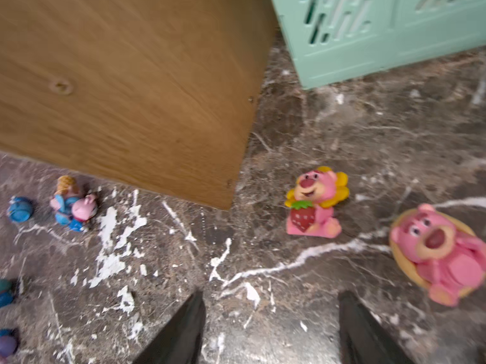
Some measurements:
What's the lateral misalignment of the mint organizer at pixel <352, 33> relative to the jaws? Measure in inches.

right: 2.6 inches

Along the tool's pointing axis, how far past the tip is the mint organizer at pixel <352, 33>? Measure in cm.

approximately 15.0 centimetres

